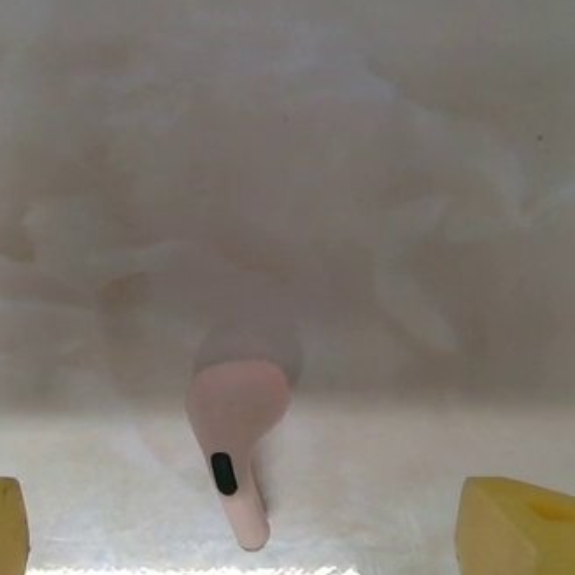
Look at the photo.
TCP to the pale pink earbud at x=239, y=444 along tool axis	14 mm
